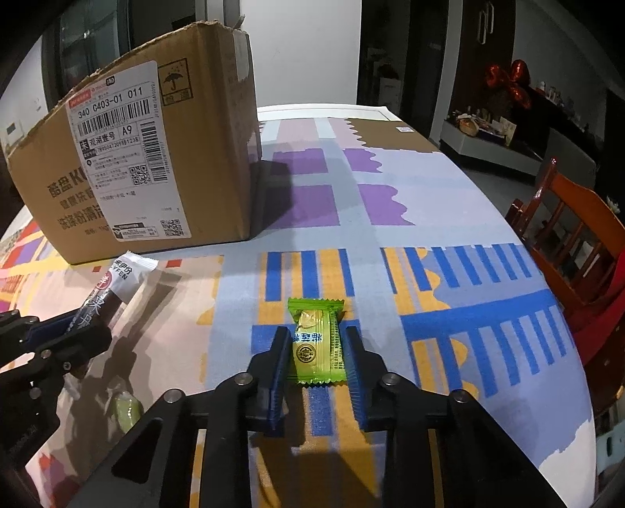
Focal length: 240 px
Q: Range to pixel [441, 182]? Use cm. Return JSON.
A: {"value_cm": 24.1}
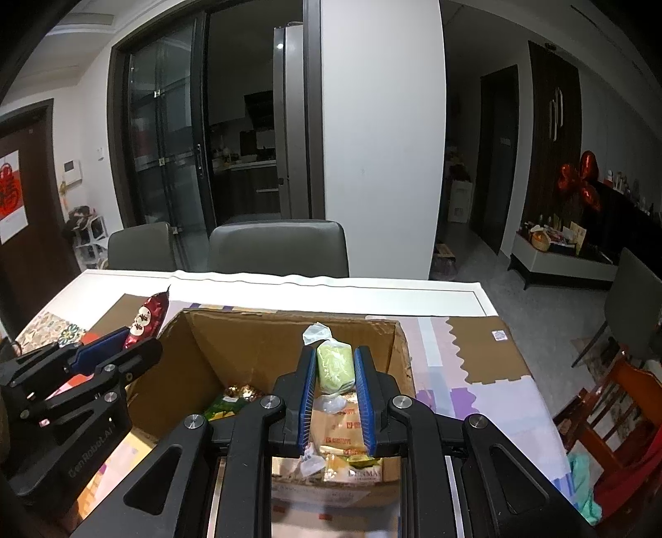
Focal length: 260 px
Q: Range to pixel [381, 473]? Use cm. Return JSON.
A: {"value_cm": 20.7}
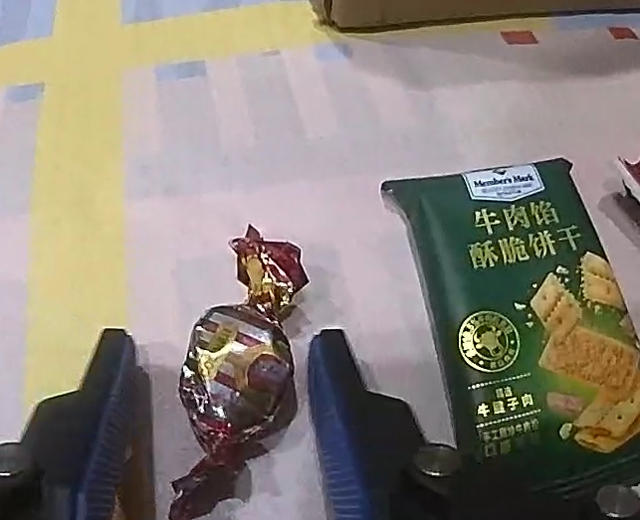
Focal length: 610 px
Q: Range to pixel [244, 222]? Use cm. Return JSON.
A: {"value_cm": 15.2}
